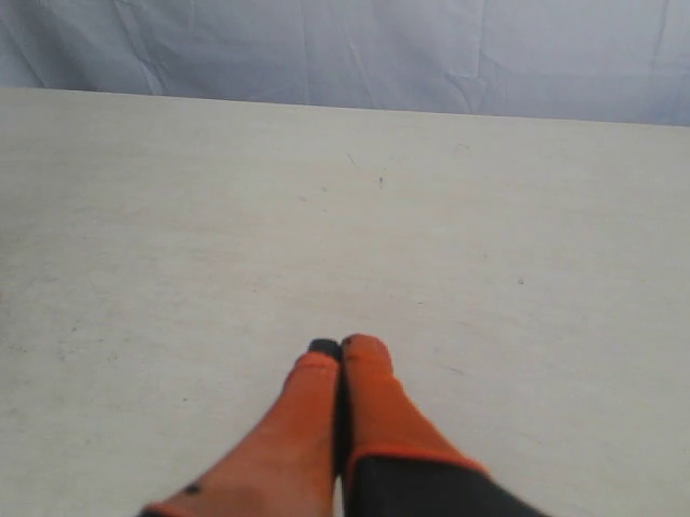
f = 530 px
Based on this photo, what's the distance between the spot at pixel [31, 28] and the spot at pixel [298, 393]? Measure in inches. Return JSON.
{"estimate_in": 36.0}
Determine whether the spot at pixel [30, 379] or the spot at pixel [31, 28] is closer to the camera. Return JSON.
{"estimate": "spot at pixel [30, 379]"}
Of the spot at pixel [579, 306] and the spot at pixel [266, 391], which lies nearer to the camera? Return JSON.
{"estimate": "spot at pixel [266, 391]"}
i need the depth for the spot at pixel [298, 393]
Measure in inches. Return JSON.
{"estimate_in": 3.5}
